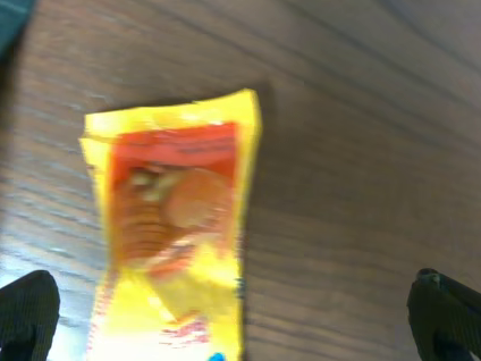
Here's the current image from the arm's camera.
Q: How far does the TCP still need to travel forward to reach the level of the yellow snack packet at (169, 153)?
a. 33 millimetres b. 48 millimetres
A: b
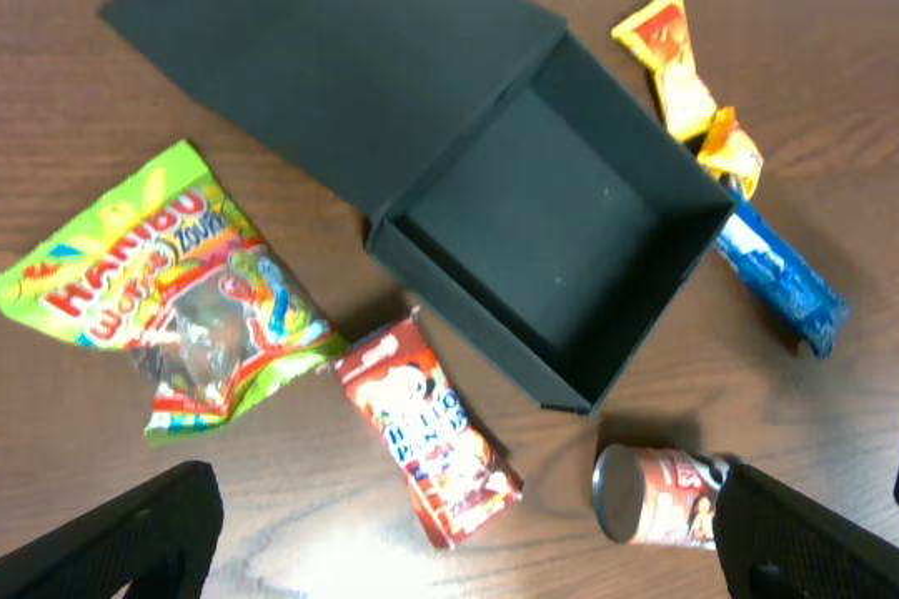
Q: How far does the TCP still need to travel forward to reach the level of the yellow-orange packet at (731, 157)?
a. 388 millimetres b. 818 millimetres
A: a
